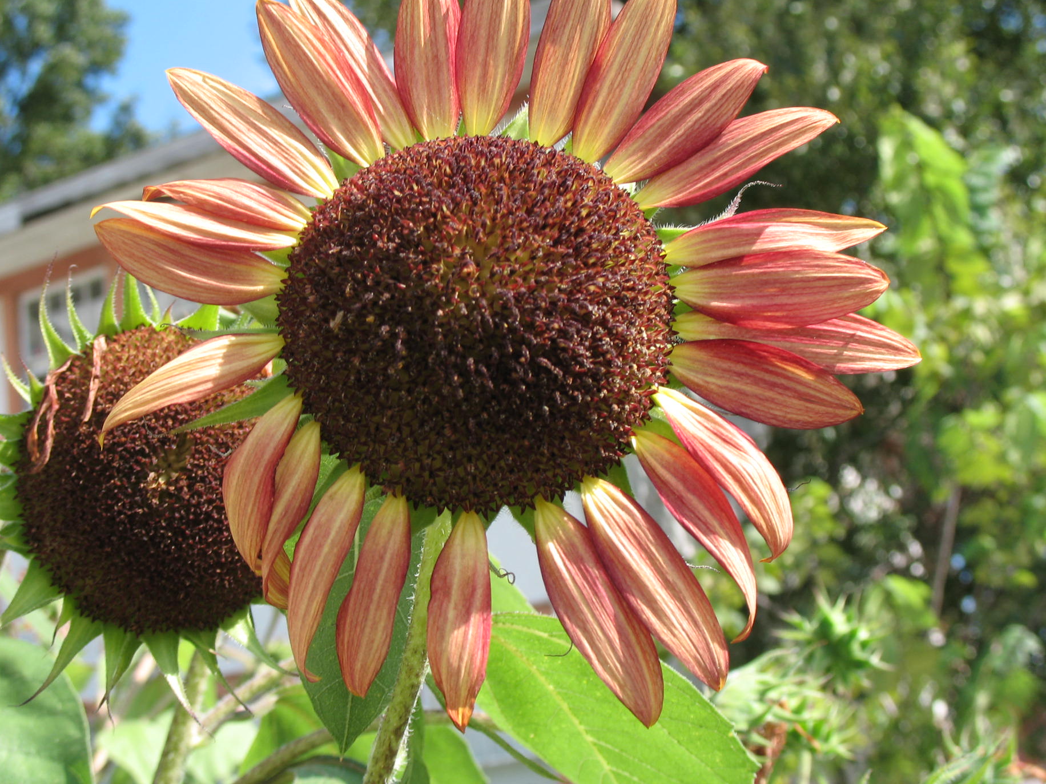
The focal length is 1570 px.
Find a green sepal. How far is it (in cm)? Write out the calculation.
Location: (245, 404)
Edge pixels: (178, 431), (288, 384)
Apparent span = sqrt((288 - 178)^2 + (431 - 384)^2) = 120 px
True span ≈ 2.7 cm
Distance from the camera = focal length * true span / apparent span = 1570 * 2.7 / 120 = 35.3 cm
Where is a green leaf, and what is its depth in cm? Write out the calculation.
Location: (327, 663)
Edge pixels: (341, 751), (378, 501)
Apparent span = sqrt((378 - 341)^2 + (751 - 501)^2) = 253 px
True span ≈ 5.5 cm
Distance from the camera = focal length * true span / apparent span = 1570 * 5.5 / 253 = 34.1 cm
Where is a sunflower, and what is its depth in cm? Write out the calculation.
Location: (505, 314)
Edge pixels: (259, 5), (750, 624)
Apparent span = sqrt((750 - 259)^2 + (624 - 5)^2) = 790 px
True span ≈ 17.5 cm
Distance from the camera = focal length * true span / apparent span = 1570 * 17.5 / 790 = 34.8 cm
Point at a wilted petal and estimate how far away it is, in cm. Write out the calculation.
Location: (816, 340)
Edge pixels: (673, 324), (918, 354)
Apparent span = sqrt((918 - 673)^2 + (354 - 324)^2) = 247 px
True span ≈ 5.4 cm
Distance from the camera = focal length * true span / apparent span = 1570 * 5.4 / 247 = 34.3 cm
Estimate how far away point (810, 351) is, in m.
0.34
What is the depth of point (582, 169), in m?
0.37
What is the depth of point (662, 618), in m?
0.32
